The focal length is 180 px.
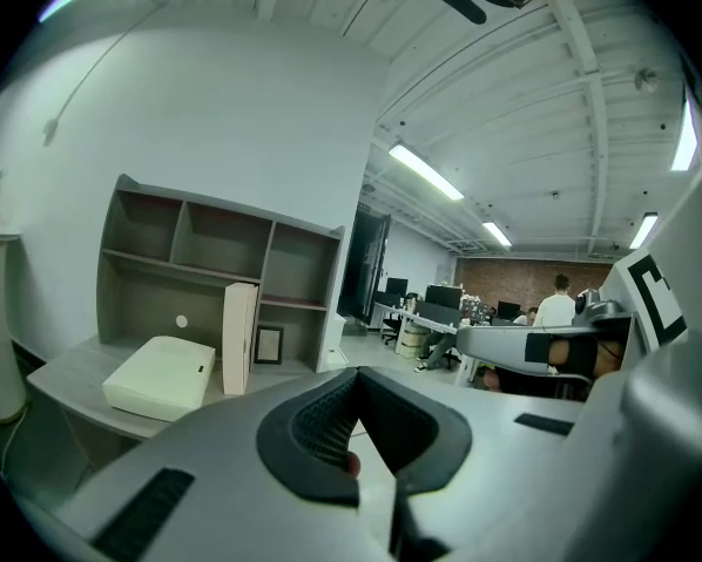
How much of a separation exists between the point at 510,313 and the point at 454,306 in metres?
2.675

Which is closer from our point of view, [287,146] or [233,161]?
[233,161]

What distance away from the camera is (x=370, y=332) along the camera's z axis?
3.894 meters

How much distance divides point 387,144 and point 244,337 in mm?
2158

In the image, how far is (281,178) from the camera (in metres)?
0.629

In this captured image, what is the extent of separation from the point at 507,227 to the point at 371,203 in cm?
292.1

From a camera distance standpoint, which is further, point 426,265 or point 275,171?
point 426,265

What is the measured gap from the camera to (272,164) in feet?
1.981

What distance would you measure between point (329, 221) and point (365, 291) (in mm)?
3012

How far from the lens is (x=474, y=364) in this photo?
215.6 centimetres

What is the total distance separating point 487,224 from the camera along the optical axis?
8.258 ft

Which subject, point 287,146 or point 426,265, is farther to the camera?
point 426,265

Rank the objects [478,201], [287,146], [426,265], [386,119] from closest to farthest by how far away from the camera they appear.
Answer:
[287,146], [386,119], [478,201], [426,265]

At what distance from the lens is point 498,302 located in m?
3.939

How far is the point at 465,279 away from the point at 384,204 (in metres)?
3.508

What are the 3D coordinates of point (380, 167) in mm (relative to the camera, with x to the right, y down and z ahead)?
(430, -1636, 2276)

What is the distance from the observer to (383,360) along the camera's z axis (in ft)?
8.273

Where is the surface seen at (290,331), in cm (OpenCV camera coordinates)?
(-26.1, 21.8, 72.6)

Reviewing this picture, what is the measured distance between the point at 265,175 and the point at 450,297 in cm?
254.1

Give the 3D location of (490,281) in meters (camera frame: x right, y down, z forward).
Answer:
(3.894, -0.007, 4.235)

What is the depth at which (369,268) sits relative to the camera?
373.0 cm

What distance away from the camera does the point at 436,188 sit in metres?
2.459

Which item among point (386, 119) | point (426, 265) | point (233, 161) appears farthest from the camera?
point (426, 265)
